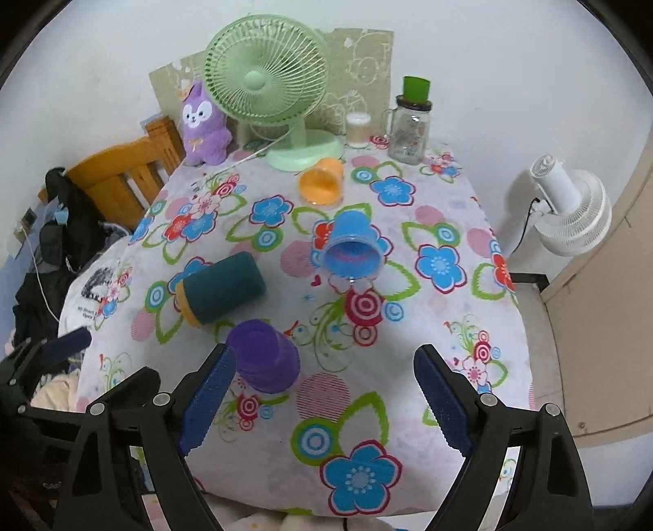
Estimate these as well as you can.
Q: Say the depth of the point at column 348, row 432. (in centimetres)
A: 23.5 centimetres
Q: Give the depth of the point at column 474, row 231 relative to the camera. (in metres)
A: 0.371 metres
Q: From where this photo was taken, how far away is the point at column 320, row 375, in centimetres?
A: 27.2 centimetres
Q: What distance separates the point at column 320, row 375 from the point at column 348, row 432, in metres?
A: 0.073 metres
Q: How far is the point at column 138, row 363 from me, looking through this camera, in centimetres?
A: 28.2 centimetres
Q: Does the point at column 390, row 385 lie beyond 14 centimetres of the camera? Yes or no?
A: yes
